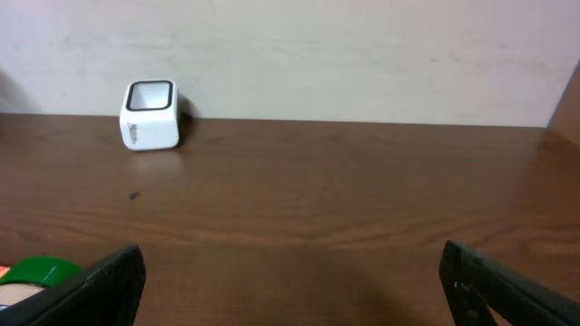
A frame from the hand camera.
- If the camera fired its flash, would the white barcode scanner catch less of that light than the green-lidded jar?
= yes
- With a depth crop keeping only points farther than some threshold, which of the green-lidded jar or the white barcode scanner could be kept while the other is removed?
= the white barcode scanner
